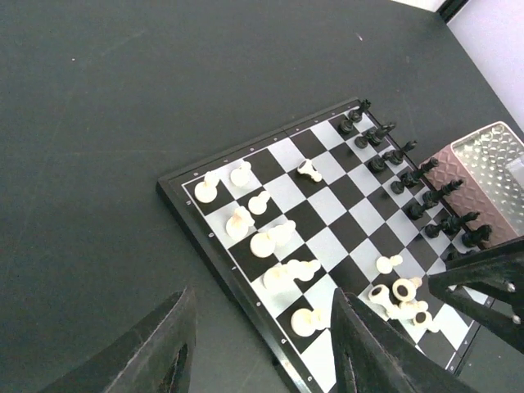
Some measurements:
Input: Where does the cream-white rook at (206, 188) sit, left or right, with respect to the gripper?
a. right
b. left
Output: b.
Input: Is the board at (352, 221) further left than the gripper is?
a. No
b. Yes
Output: a.
Input: What is the depth gap between the gripper fingertips and the board, along the approach direction only?
a. 8 in
b. 5 in
c. 3 in
d. 12 in
Output: a.
Input: Approach-axis distance from fingertips to the cream-white rook at (206, 188), please.
a. 2 in
b. 3 in
c. 4 in
d. 6 in
Output: d.
